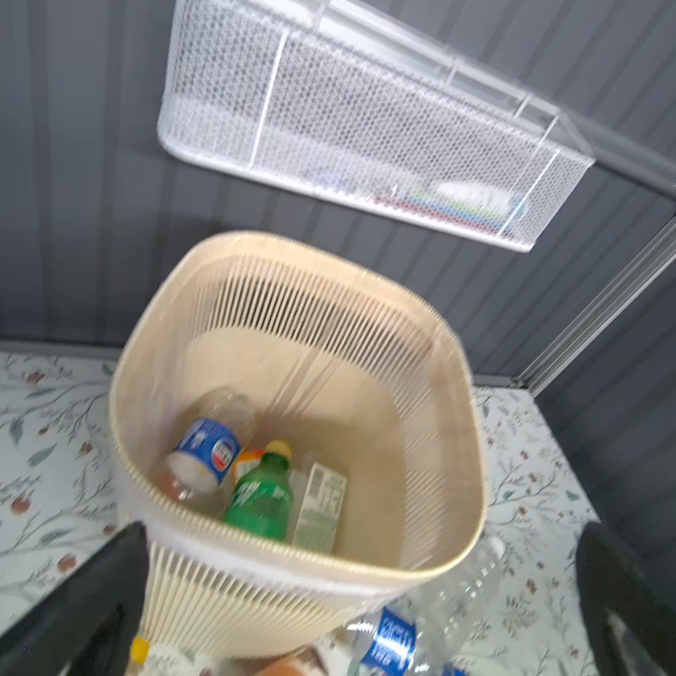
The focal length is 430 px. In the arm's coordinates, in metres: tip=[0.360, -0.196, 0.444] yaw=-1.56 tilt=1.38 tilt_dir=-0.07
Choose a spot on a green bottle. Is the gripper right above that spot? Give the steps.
Green bottle: at (259, 512)
Spot straight below the gripper: below the picture
Gap right in the picture: about 0.033 m
Gap up in the picture: about 0.167 m
Picture right, in the arm's axes = (cos(yaw), sin(yaw)) = (cos(-1.56), sin(-1.56)) = (0.011, -1.000)
Picture up, in the arm's axes = (-sin(yaw), cos(yaw)) = (1.000, 0.011)
Move = gap right * picture right + gap up * picture up = 0.033 * (0.011, -1.000) + 0.167 * (1.000, 0.011) = (0.167, -0.031) m
Goal = tip + move = (0.360, -0.196) + (0.167, -0.031) = (0.527, -0.227) m
Length of the move = sqrt(0.167^2 + (-0.031)^2) = 0.170 m
Lined up (within 0.02 m)? 0.170 >= 0.02, so no
